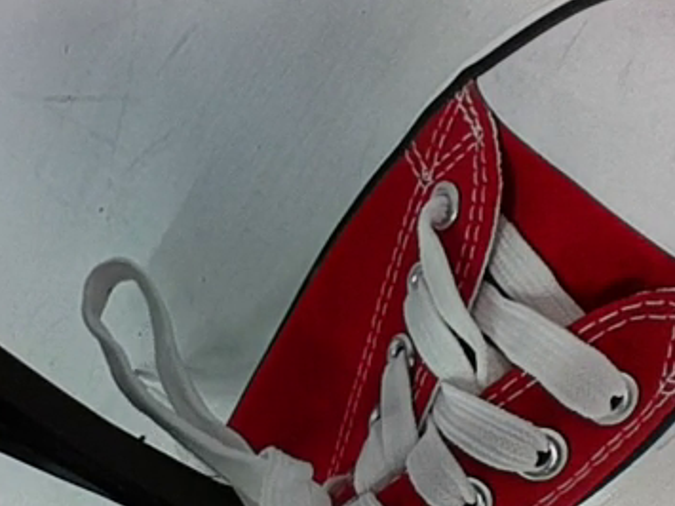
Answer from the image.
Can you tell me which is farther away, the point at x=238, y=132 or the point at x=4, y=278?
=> The point at x=4, y=278.
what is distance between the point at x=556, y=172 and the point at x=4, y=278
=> 10.1 inches.
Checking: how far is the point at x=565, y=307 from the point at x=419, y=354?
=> 1.3 inches.
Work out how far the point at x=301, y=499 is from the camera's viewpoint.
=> 4.9 inches.
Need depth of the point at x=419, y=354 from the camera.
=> 5.2 inches.
